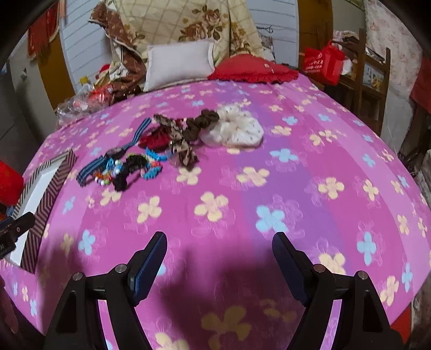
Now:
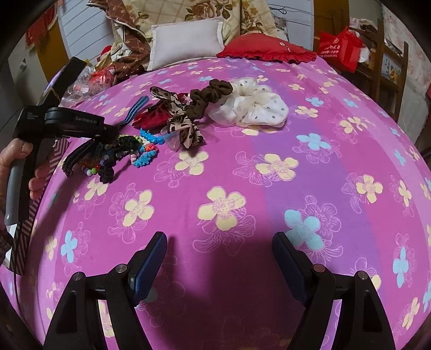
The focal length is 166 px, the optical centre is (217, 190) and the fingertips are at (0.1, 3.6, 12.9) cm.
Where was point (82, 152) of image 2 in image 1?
[95, 166]
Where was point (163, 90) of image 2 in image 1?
[164, 118]
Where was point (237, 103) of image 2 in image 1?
[223, 128]
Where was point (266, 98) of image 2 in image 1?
[246, 123]
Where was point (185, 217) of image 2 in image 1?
[185, 213]
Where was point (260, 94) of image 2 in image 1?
[242, 119]
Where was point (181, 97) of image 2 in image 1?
[179, 122]
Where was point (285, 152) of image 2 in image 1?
[260, 165]
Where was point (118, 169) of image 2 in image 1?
[130, 180]
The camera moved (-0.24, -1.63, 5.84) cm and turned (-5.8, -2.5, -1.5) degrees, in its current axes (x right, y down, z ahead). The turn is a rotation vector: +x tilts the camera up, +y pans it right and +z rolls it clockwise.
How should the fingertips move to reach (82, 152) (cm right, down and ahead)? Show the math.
Same point in image 1: (95, 166)
Lens distortion: too large to triangulate
Depth by eye ≈ 19.6 cm
Right of the camera ≈ -21.5 cm
Down from the camera ≈ -6.2 cm
Offset = (right, down, depth) − fingertips = (-21.5, -6.2, 19.6) − (0.1, 3.6, 12.9) = (-21.6, -9.8, 6.7) cm
Between the fingers? no
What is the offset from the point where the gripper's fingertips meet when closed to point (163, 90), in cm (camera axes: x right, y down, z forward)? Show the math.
Same point in image 1: (164, 118)
Lens distortion: too large to triangulate
Depth by eye ≈ 20.1 cm
Right of the camera ≈ -7.7 cm
Down from the camera ≈ -14.6 cm
Offset = (right, down, depth) − fingertips = (-7.7, -14.6, 20.1) − (0.1, 3.6, 12.9) = (-7.8, -18.2, 7.2) cm
Between the fingers? no
